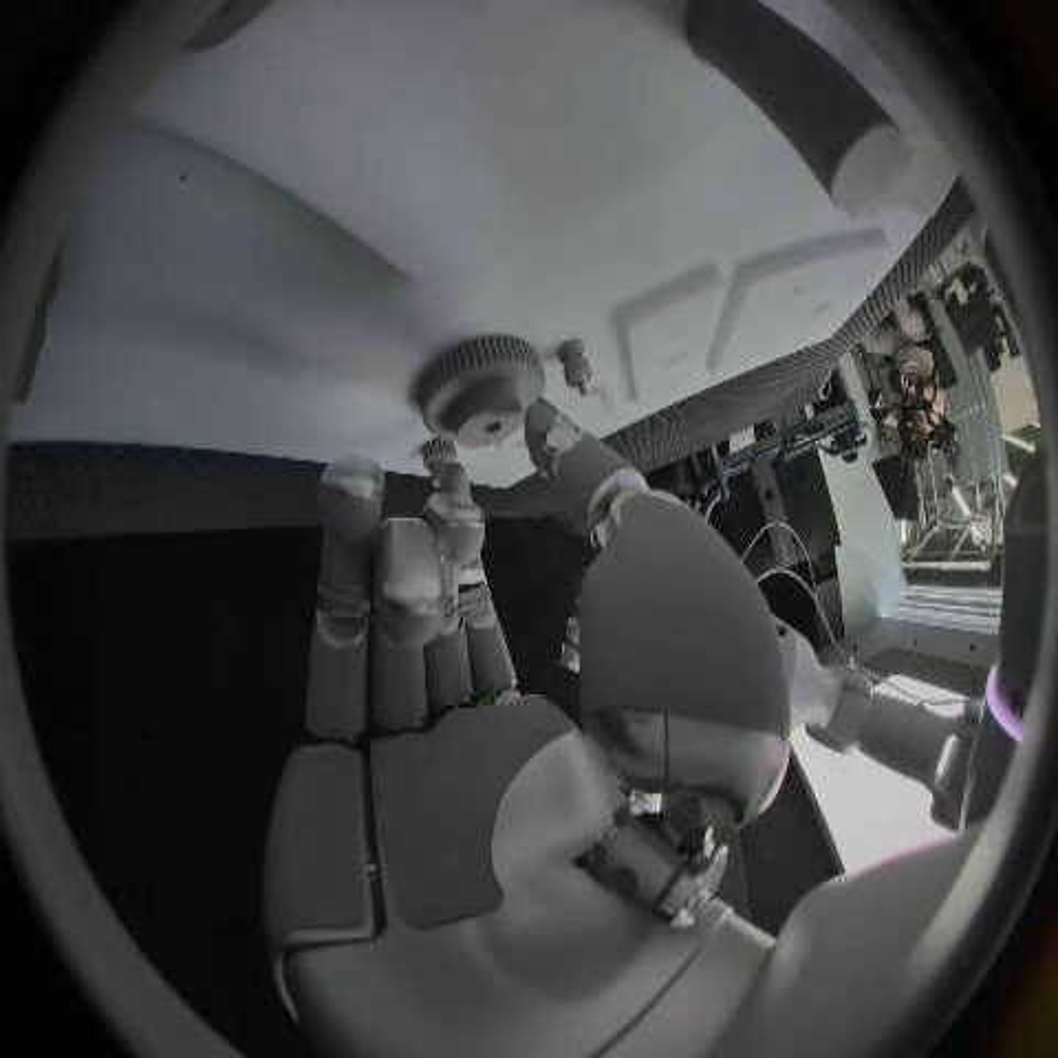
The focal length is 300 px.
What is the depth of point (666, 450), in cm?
47.1
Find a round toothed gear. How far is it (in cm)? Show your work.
Pixel: (474, 395)
Edges: (429, 425), (537, 353)
Apparent size = sqrt((537 - 429)^2 + (425 - 353)^2) = 130 px
True size: about 5.4 cm
Depth = focal length * true size / apparent size = 300 * 5.4 / 130 = 12.5 cm
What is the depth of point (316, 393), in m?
0.098
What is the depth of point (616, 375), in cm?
17.4
